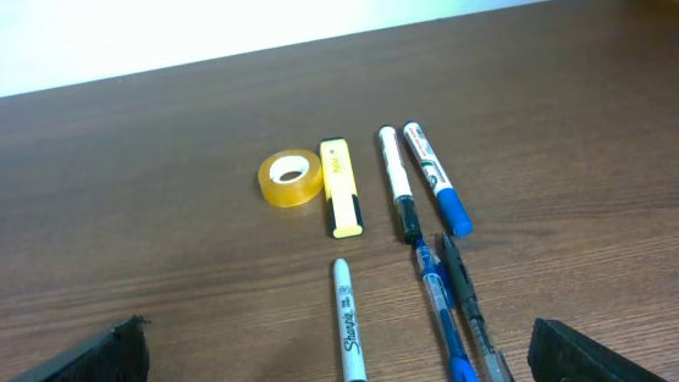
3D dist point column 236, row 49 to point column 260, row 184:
13 in
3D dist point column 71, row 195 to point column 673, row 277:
19 in
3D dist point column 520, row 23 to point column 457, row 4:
4 in
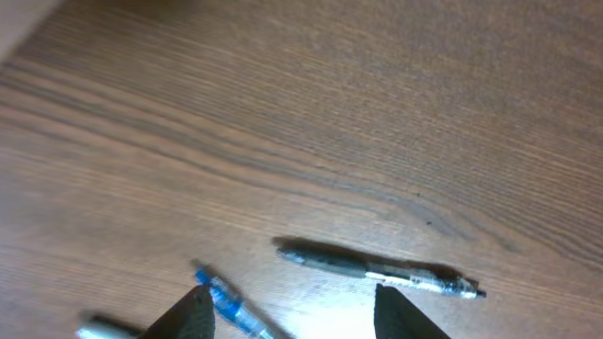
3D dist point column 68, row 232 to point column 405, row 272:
8 in
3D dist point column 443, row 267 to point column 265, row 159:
6 in
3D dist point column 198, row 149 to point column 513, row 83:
8 in
